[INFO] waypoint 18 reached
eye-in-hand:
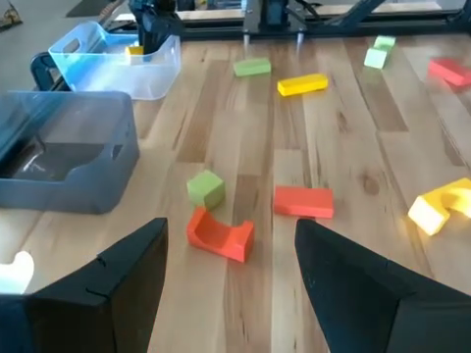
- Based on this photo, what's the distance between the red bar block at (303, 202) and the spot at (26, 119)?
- 393 millimetres
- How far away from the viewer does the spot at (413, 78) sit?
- 531 millimetres
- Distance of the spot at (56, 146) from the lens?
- 443 millimetres
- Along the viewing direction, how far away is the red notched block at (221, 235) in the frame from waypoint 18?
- 318 millimetres
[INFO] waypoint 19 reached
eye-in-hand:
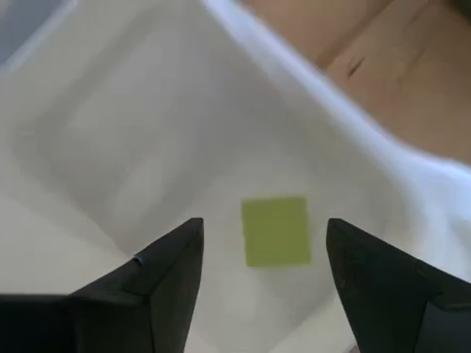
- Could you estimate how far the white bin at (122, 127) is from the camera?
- 185 millimetres
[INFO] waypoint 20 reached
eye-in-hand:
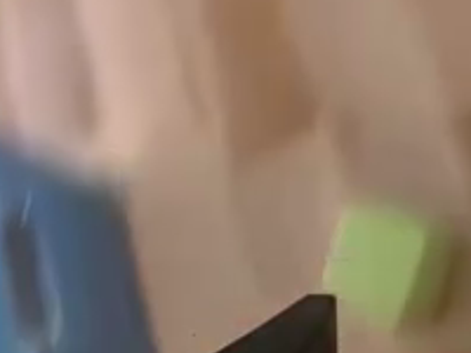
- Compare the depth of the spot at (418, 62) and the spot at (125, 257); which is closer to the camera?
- the spot at (418, 62)
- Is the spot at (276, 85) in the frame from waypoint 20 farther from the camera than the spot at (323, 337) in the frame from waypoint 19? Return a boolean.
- true
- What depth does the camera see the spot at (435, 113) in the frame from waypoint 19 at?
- 171 millimetres
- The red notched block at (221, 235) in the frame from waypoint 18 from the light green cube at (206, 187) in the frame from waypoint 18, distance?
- 55 millimetres
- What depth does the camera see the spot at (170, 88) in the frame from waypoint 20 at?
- 321 millimetres
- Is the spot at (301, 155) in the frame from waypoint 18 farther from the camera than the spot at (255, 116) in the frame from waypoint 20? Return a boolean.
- true
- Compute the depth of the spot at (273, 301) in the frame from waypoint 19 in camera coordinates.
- 169 millimetres
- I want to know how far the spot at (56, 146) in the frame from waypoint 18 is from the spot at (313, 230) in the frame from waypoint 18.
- 453 millimetres
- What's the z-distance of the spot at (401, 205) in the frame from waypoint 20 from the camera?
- 253 millimetres
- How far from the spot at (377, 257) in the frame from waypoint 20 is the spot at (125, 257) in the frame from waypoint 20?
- 117 millimetres
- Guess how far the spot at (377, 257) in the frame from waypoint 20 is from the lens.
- 224 millimetres
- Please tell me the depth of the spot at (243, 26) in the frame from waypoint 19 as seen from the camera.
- 140 millimetres
